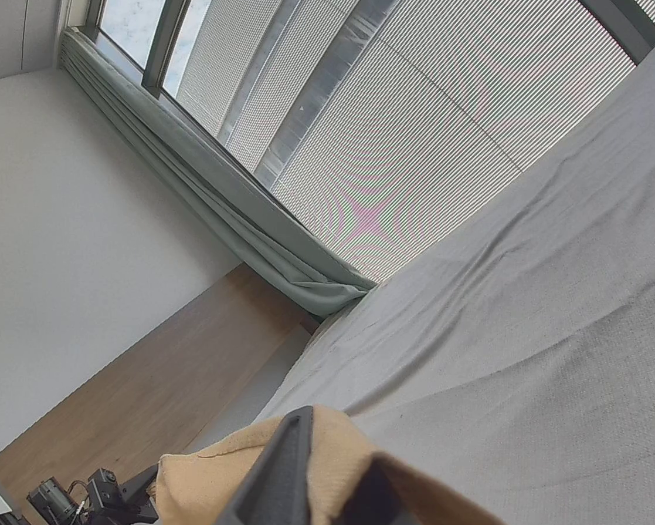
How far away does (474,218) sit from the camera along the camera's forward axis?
32.89 inches

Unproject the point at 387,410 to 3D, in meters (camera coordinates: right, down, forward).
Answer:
(0.092, 0.224, 0.434)

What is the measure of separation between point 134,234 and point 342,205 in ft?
3.06

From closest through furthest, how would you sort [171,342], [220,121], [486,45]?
[486,45]
[171,342]
[220,121]

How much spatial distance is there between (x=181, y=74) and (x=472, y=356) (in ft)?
5.62

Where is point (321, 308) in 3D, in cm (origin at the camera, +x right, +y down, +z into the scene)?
(-2.4, 19.1, 126.8)

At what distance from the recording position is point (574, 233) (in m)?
0.37

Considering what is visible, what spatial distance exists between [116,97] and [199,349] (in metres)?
1.41

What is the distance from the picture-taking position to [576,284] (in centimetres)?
29.8

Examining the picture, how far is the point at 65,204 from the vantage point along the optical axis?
107.4cm

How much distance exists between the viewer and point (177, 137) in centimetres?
123.9

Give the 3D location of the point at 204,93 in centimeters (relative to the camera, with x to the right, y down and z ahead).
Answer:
(-59.3, -81.4, 127.6)

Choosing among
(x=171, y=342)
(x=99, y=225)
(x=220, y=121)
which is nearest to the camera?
(x=171, y=342)

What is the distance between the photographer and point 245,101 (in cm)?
119.9

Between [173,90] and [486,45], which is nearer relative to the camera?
[486,45]

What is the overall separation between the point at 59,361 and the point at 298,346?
938 millimetres

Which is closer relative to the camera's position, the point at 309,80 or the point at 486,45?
the point at 486,45

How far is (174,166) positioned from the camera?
4.257ft

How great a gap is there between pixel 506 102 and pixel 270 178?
97.1 cm

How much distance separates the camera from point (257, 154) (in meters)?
1.28

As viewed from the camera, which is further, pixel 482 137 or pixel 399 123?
pixel 399 123

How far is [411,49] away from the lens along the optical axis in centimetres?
85.5

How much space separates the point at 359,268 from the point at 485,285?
81.4cm
